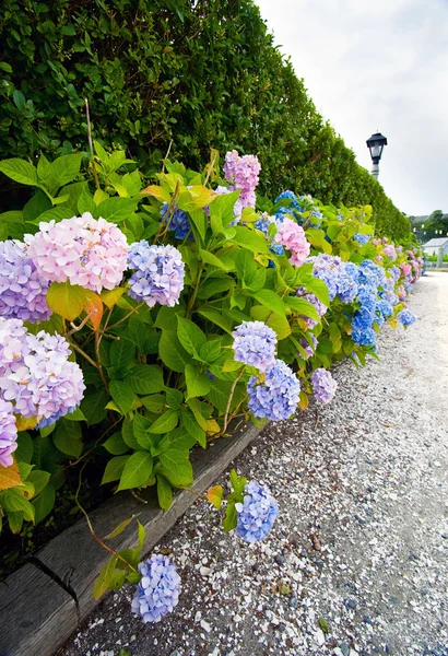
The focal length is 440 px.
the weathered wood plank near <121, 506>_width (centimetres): 17.0
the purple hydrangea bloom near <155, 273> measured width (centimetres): 12.9
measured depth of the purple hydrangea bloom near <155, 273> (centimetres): 98.0
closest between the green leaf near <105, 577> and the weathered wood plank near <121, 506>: green leaf
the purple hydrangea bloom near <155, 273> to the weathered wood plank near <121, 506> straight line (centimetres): 71.7
